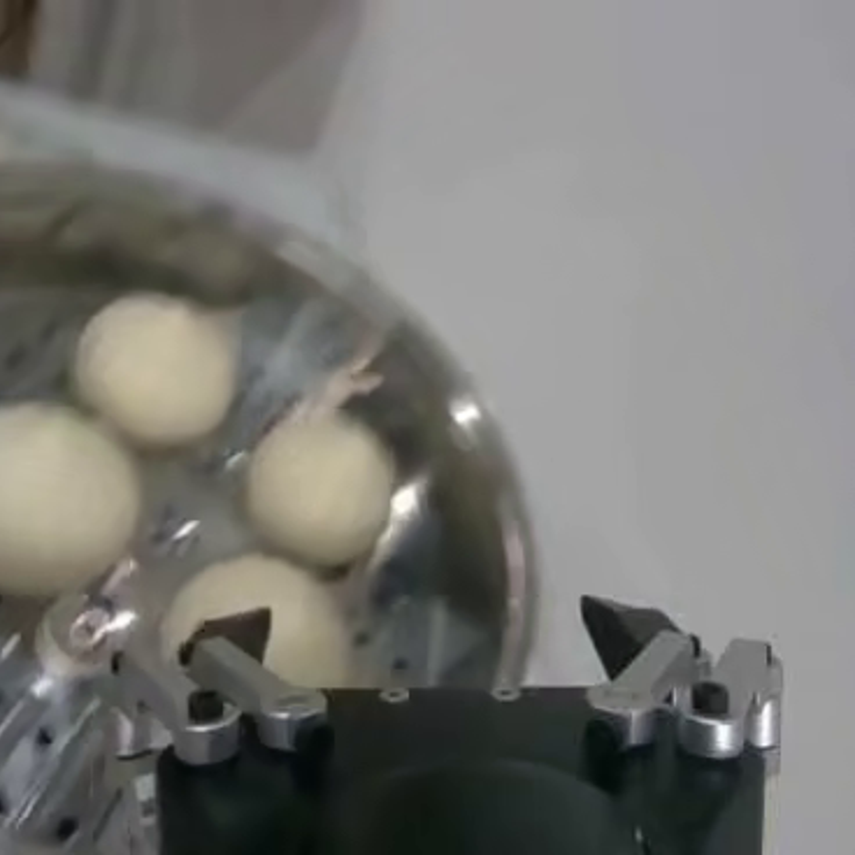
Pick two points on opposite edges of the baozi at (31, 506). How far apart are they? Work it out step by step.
True size ~ 7.1 cm
Opposite edges: (31, 403), (31, 595)
Size in the image = 595 - 403 = 192 px
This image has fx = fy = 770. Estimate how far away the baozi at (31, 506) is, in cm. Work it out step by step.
Distance from the camera = focal length * true size / size in the image = 770 * 7.1 / 192 = 28.5 cm
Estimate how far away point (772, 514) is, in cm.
46.7
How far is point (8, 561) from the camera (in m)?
0.27
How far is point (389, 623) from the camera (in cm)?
35.9
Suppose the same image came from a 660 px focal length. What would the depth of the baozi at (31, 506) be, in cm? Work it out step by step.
Distance from the camera = focal length * true size / size in the image = 660 * 7.1 / 192 = 24.4 cm
